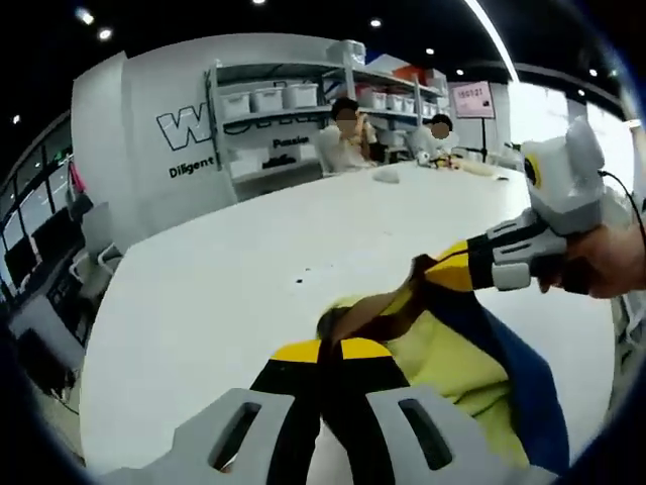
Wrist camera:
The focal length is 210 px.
So how far away from us is the white table seen at x=231, y=293 in this picture? A rough figure will do. 33 centimeters
So how far away from us is the spot at pixel x=259, y=69 in this picture? A rough figure will do. 156 centimeters
So how far away from us is the spot at pixel x=264, y=135 in this picture? A rough figure will do. 226 centimeters
So how far away from us is the spot at pixel x=251, y=322 in this picture? A rough figure will do. 27 centimeters
So how far away from us is the spot at pixel x=350, y=64 in this picture? A rough figure will do. 191 centimeters
So how far away from us is the spot at pixel x=504, y=249 in this picture? A rough figure will do. 12 centimeters
Judging from the image, how far is the spot at pixel x=264, y=135 from the white table seen at x=231, y=293? A rough figure will do. 243 centimeters
